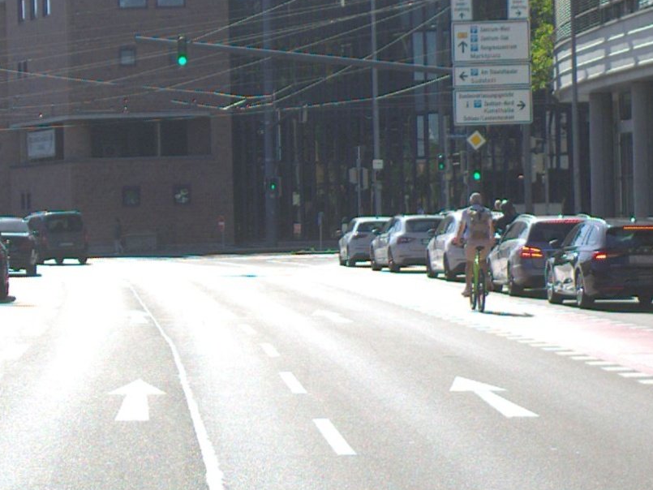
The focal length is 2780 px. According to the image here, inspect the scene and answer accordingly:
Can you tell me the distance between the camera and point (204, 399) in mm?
22443

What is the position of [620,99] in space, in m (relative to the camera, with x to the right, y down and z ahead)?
(7.58, -3.73, 71.91)

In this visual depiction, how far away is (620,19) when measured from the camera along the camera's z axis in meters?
69.3

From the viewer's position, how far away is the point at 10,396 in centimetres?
2255

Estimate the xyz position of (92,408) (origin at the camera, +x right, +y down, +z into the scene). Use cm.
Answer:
(-181, 126, 2156)

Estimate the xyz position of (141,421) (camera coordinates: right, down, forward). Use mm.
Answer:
(-1329, 1263, 19994)

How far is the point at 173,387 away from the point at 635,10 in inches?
1725

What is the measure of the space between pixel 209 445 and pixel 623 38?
6177 centimetres

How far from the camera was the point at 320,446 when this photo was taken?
18.2m

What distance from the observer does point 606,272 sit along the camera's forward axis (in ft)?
147

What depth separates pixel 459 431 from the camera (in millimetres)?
19112

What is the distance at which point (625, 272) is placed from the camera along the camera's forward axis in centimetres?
4386

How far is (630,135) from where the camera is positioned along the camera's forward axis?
236 ft

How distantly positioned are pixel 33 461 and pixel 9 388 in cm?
665

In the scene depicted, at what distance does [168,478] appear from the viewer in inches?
631
